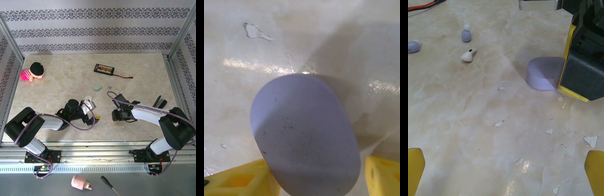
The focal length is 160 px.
- What 3D move, in the hand's own frame, puts the fingertips on the charging case seen at (304, 137)? A rough figure will do.
- Move the gripper 0 inches left, 1 inch up and 1 inch back.
